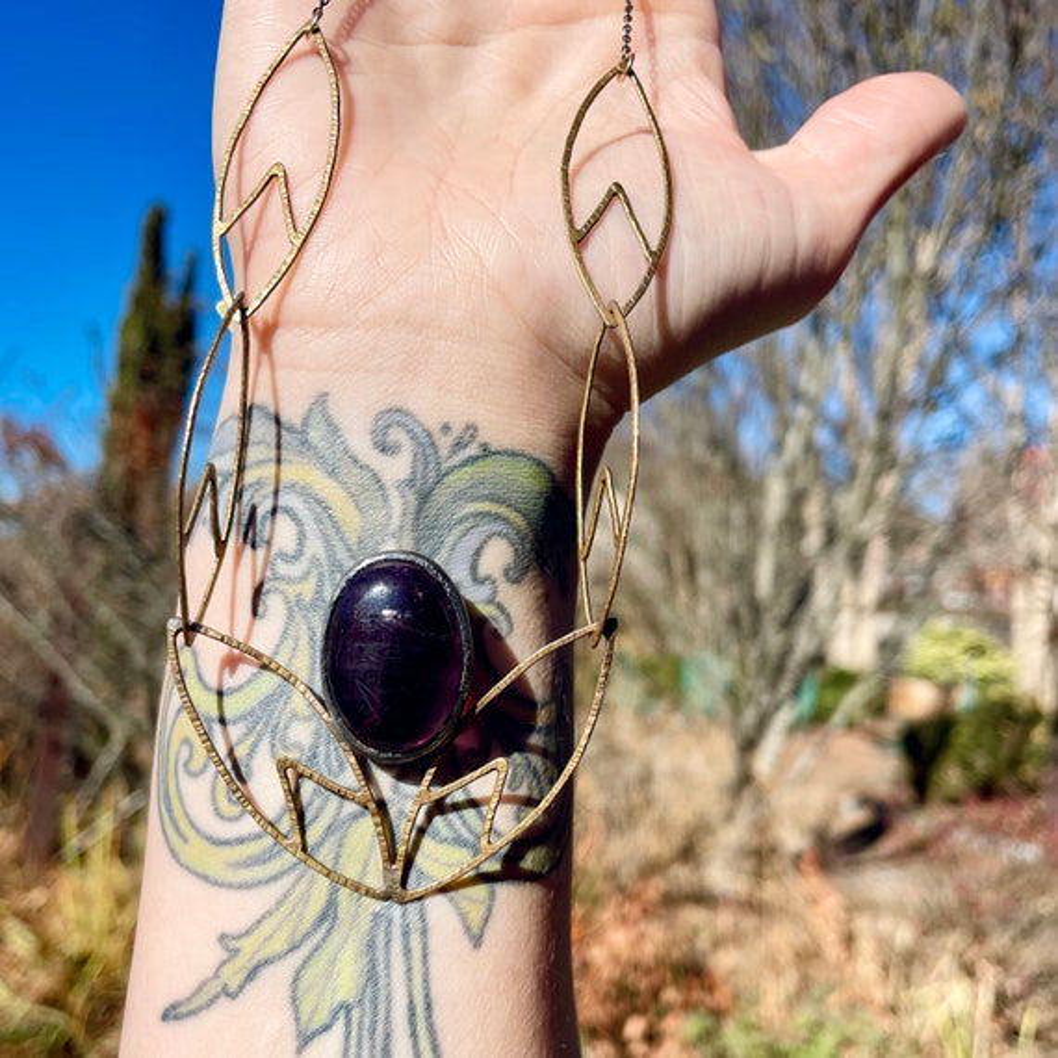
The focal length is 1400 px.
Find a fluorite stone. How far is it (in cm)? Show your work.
Pixel: (398, 658)
Edge pixels: (396, 763), (399, 552)
Size in pixels = sqrt((399 - 396)**2 + (763 - 552)**2) = 211 px
Real size ~ 3.1 cm
Distance from the camera = focal length * real size / size in pixels = 1400 * 3.1 / 211 = 20.6 cm
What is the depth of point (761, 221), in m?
0.248
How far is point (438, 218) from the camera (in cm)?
23.4
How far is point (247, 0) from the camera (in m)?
0.239
